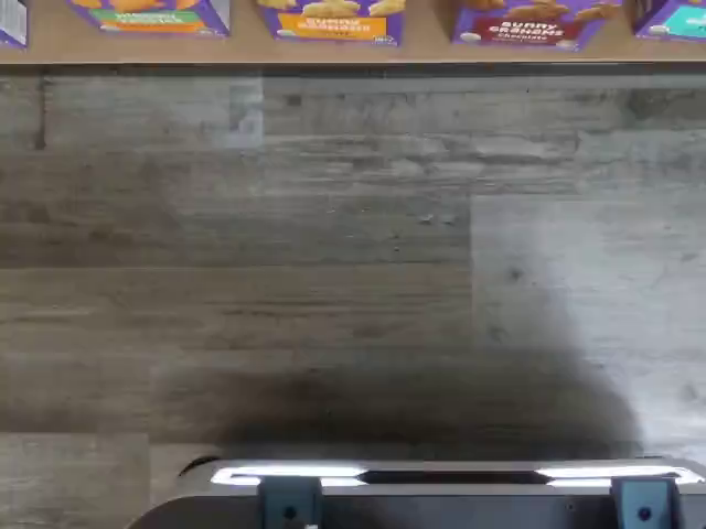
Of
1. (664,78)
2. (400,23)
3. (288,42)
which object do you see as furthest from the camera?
(664,78)

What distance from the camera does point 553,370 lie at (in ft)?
2.597

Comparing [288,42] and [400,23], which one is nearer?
[400,23]

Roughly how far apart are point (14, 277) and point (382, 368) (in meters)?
0.456

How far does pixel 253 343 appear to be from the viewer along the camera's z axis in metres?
0.800

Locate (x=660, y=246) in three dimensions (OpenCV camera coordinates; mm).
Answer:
(350, -36, 788)

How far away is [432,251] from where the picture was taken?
794mm

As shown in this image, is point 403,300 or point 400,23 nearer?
point 400,23

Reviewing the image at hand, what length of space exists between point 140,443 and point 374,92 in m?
0.506

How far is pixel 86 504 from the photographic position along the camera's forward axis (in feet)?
2.640

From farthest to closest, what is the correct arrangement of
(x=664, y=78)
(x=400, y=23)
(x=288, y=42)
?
(x=664, y=78) → (x=288, y=42) → (x=400, y=23)

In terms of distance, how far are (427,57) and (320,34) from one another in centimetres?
11.9

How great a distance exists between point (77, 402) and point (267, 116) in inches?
16.26

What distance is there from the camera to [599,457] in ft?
2.595

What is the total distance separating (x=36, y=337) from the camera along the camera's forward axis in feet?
2.646

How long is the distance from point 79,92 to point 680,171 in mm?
719

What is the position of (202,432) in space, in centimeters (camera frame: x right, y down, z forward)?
(-19.2, 18.7, 80.1)

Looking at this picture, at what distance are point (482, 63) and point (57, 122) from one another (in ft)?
1.656

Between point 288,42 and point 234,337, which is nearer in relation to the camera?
point 288,42

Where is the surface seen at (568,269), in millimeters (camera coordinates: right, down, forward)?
(244, -8, 790)

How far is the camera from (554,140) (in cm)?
79.0

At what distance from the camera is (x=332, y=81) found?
796 millimetres

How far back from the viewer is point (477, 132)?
31.19 inches
